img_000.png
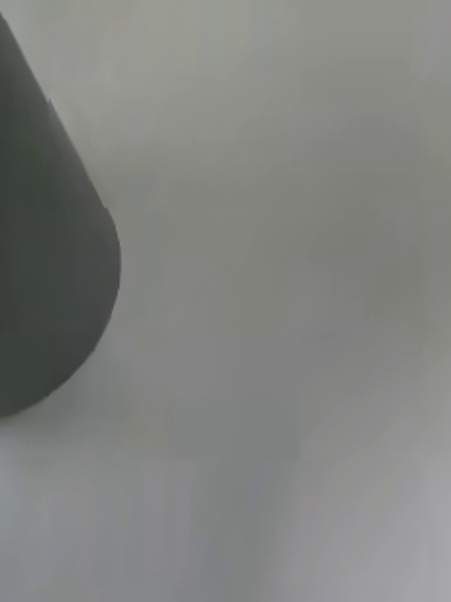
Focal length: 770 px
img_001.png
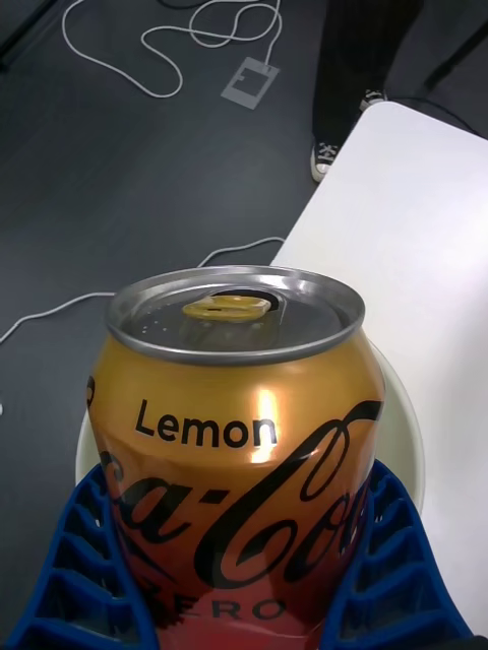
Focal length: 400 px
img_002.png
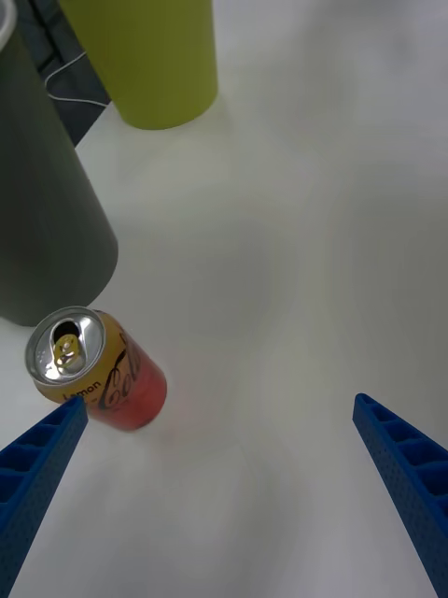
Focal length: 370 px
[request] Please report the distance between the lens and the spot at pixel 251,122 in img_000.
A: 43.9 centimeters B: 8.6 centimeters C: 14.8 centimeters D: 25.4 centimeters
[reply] A
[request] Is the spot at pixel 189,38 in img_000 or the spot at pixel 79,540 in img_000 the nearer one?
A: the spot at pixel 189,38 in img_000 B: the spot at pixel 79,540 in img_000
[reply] B
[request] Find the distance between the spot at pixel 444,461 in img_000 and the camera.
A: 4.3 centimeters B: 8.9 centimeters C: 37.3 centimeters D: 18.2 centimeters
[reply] C
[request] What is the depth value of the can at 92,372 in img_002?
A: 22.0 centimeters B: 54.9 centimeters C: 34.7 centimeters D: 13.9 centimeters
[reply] A
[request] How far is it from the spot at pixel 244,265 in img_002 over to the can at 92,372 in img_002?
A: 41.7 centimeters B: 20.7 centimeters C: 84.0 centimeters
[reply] B
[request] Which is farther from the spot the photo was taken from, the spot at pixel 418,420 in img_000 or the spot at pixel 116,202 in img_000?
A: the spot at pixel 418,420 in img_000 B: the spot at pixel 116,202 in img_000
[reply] B
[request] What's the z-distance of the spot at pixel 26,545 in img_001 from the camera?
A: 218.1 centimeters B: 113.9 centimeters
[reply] B
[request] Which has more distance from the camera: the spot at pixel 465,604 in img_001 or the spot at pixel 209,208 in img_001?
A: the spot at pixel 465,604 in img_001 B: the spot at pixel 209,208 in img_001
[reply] B
